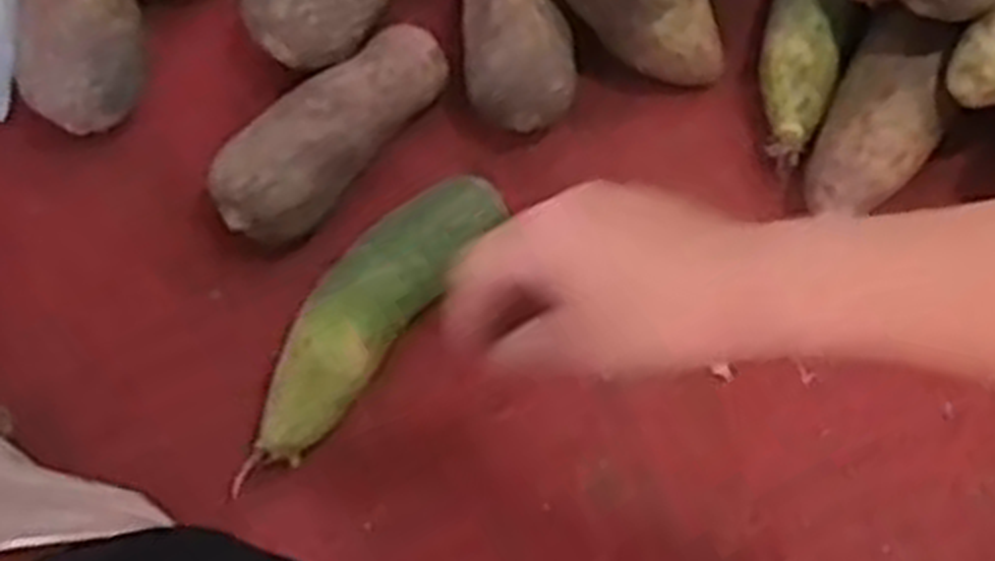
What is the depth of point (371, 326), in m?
0.697
